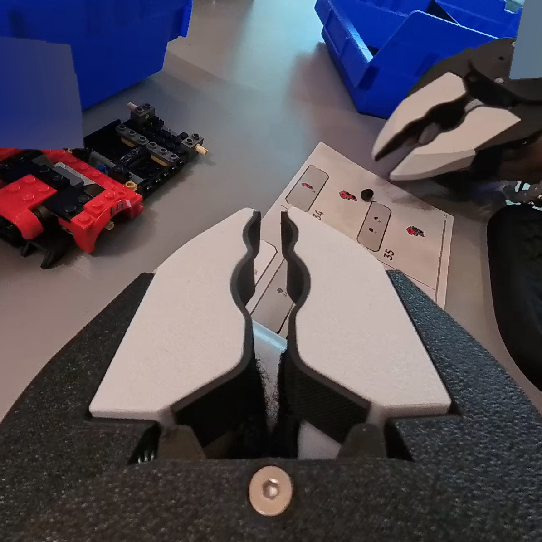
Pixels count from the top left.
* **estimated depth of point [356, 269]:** 9.7 cm
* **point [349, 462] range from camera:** 5.6 cm
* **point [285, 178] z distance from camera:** 26.6 cm
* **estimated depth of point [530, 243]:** 27.3 cm
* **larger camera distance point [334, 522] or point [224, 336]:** point [224, 336]
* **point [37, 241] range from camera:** 16.6 cm
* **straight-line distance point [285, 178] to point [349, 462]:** 23.2 cm
